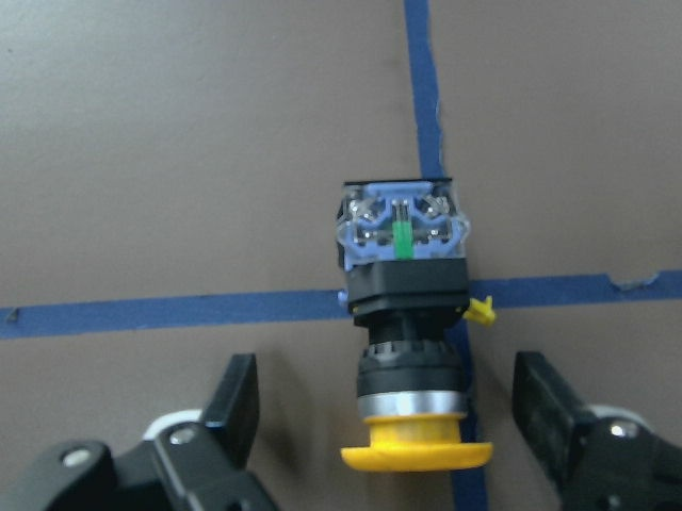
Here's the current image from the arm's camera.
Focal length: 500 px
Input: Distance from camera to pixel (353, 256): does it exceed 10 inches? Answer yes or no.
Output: no
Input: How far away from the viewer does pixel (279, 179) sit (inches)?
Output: 6.8 inches from the camera.
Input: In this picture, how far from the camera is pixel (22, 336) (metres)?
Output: Maybe 0.156 metres.
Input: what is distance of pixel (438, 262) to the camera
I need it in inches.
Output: Roughly 5.3 inches.
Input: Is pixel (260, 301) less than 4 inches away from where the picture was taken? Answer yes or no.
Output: no
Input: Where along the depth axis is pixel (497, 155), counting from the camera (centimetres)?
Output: I'd say 17.6 centimetres.
